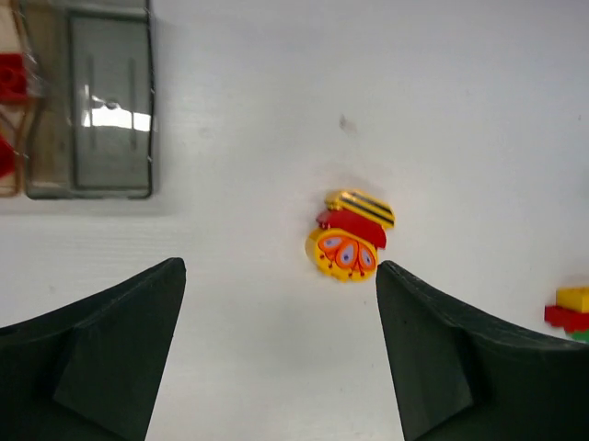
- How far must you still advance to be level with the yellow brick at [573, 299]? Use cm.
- 10.9 cm
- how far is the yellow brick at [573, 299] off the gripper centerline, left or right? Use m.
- 0.321 m right
